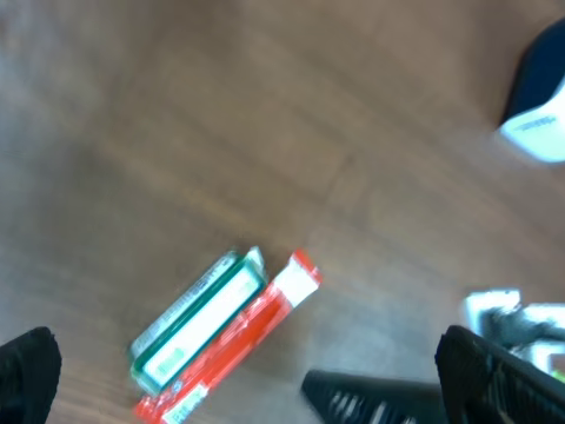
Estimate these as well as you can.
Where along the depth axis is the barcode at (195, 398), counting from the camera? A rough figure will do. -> Roughly 25 cm.
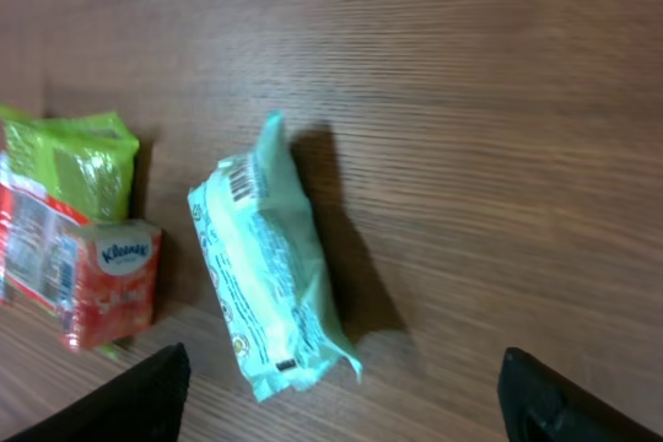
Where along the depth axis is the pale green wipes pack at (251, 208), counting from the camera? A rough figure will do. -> Roughly 18 cm.
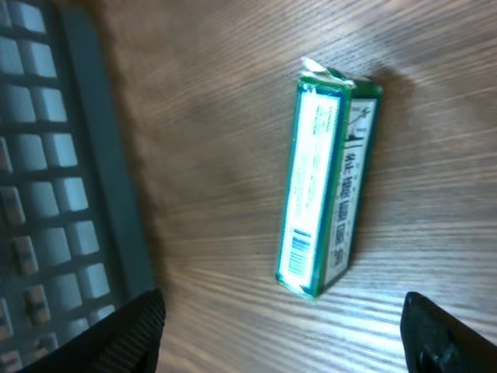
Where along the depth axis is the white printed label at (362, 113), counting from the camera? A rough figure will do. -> Roughly 14 cm.
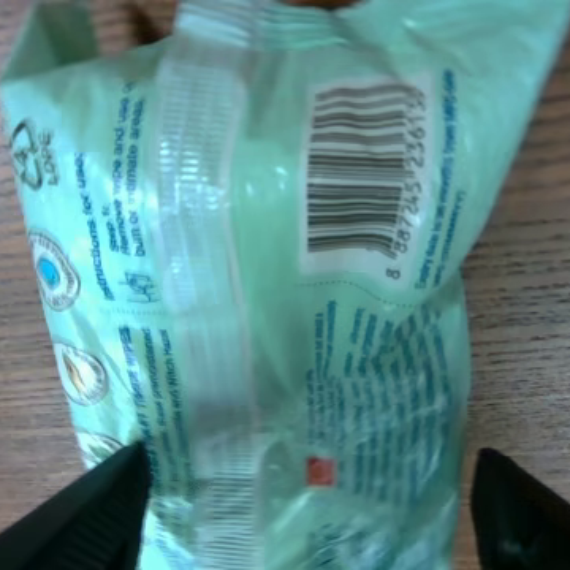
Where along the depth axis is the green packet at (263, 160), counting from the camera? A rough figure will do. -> Roughly 7 cm.
